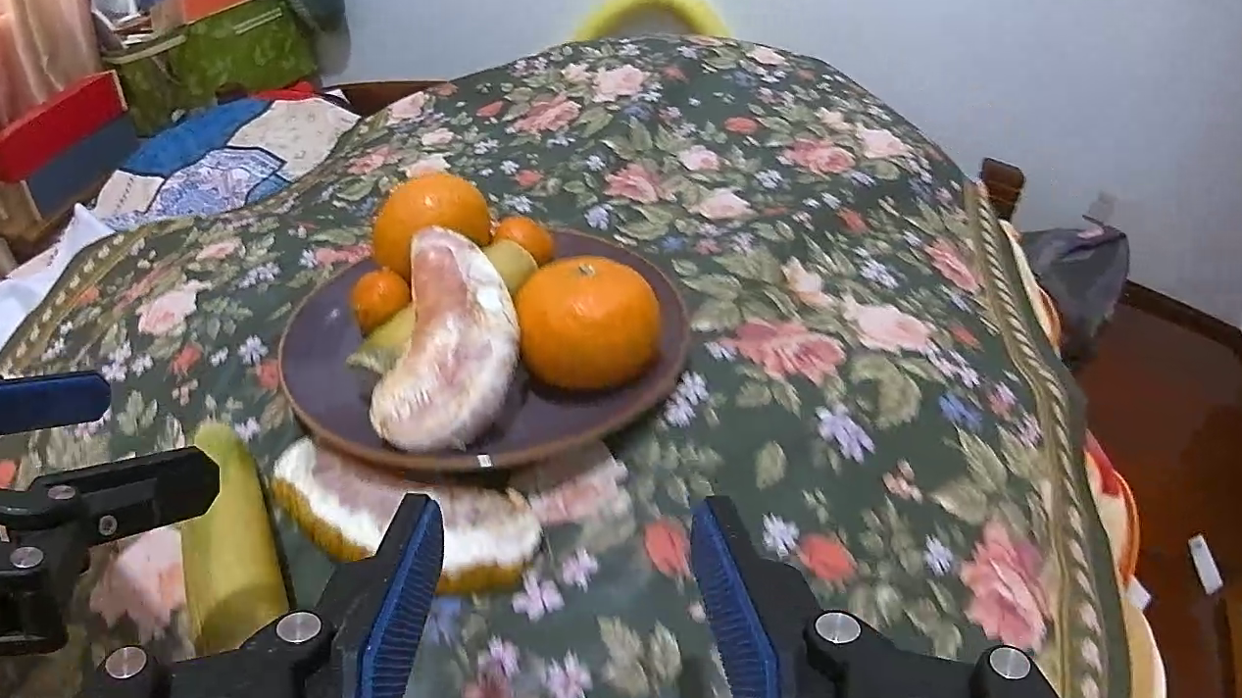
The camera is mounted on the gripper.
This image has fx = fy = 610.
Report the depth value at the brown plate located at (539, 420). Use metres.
Depth: 0.241 metres.
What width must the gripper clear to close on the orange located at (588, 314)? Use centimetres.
About 5.6 centimetres.
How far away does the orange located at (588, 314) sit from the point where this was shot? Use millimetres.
The camera is 233 millimetres from the orange located at (588, 314).
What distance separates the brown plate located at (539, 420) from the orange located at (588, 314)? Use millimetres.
46 millimetres or so.
